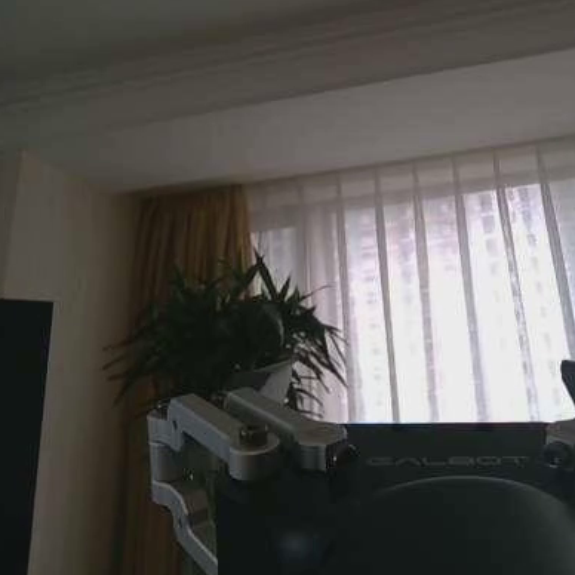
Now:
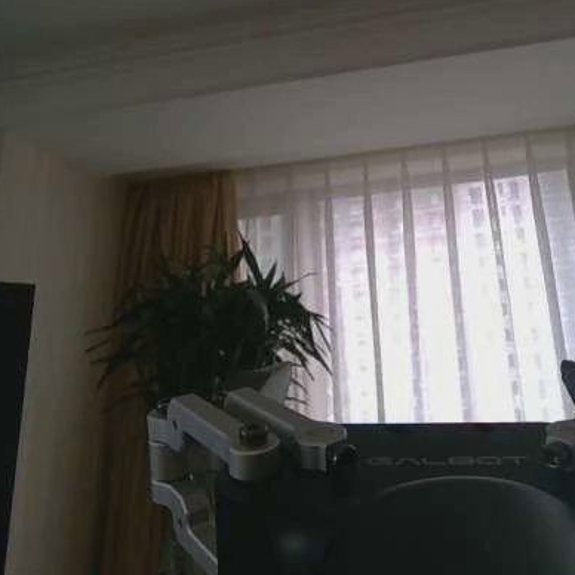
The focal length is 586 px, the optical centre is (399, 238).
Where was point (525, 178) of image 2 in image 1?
[536, 186]
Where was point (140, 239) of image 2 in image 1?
[154, 253]
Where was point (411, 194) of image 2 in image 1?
[422, 204]
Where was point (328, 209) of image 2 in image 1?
[340, 220]
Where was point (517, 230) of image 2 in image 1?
[529, 237]
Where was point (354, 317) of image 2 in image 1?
[368, 326]
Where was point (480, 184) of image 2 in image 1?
[491, 193]
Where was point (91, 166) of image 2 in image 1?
[105, 183]
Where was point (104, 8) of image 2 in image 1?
[116, 28]
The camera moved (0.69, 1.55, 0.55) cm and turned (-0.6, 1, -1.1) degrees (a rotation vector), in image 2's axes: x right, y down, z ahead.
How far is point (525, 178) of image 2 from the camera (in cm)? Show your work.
Match in image 1: (536, 186)
Lens distortion: small
With the camera's turn undone = (536, 186) rotated by (0.6, -1, 1.1) degrees = (526, 183)
Disparity in y = 183 − 178 = 5 px, too small to triangulate
Depth ≈ 266.4 cm
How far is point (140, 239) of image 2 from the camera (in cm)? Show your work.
Match in image 1: (154, 253)
Lens distortion: small
With the camera's turn undone = (154, 253) rotated by (0.6, -1, 1.1) degrees = (142, 242)
Disparity in y = 242 − 239 = 3 px, too small to triangulate
Depth ≈ 268.2 cm
